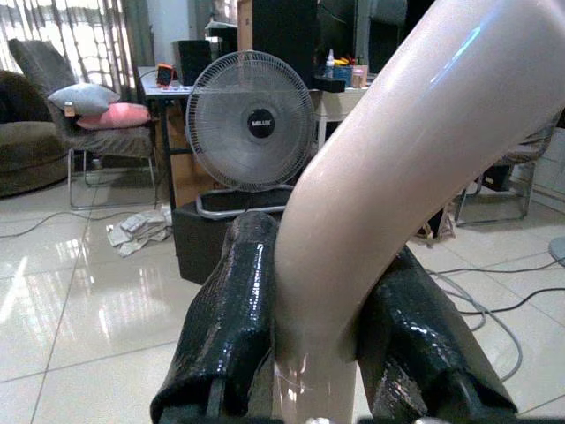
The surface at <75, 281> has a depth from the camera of 1.29 m.
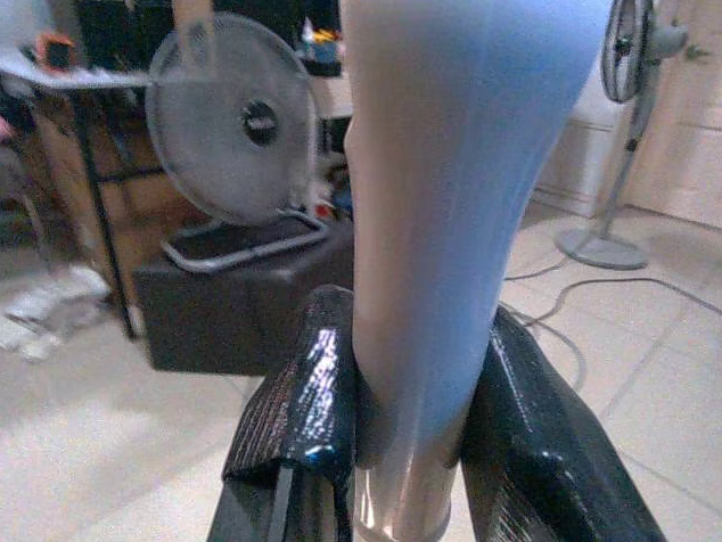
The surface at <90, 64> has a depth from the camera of 1.09 m.
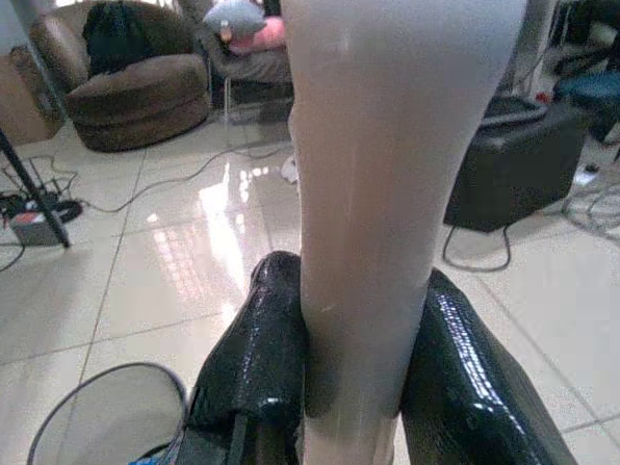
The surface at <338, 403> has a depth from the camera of 0.07 m.
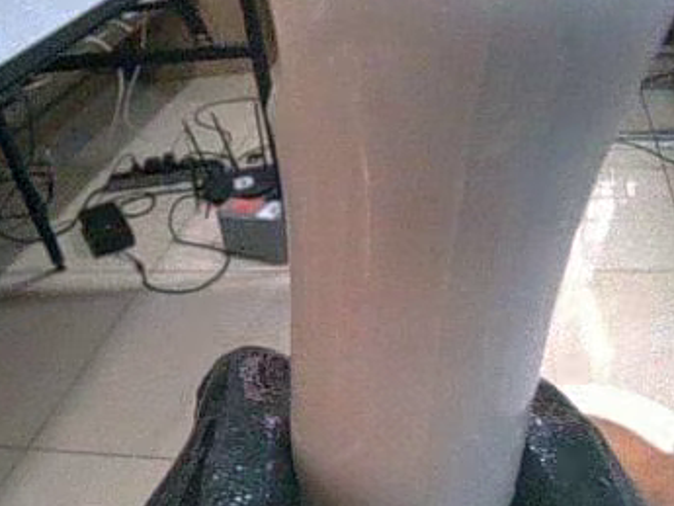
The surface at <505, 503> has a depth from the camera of 0.07 m.
